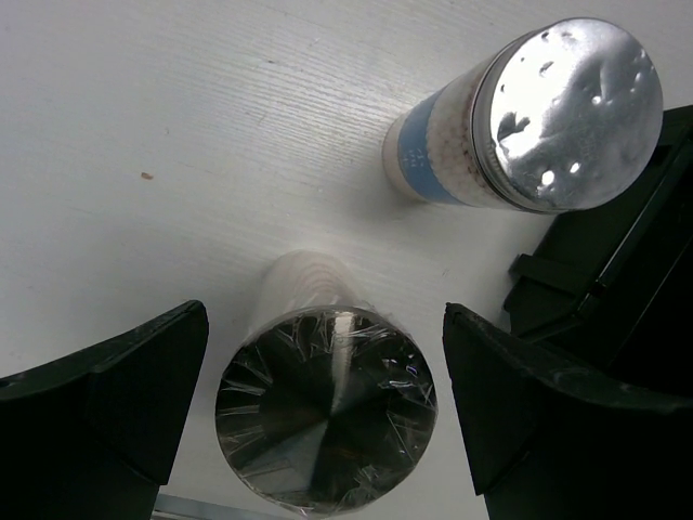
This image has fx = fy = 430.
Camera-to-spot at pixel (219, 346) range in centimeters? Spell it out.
twenty-eight centimetres
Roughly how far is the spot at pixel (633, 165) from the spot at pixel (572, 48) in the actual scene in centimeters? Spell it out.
four centimetres
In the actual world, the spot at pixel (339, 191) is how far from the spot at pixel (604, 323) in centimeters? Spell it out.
twenty centimetres
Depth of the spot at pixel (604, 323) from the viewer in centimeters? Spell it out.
twenty-nine centimetres
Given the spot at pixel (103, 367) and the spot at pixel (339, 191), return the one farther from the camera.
the spot at pixel (339, 191)
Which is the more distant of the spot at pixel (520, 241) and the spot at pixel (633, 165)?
the spot at pixel (520, 241)
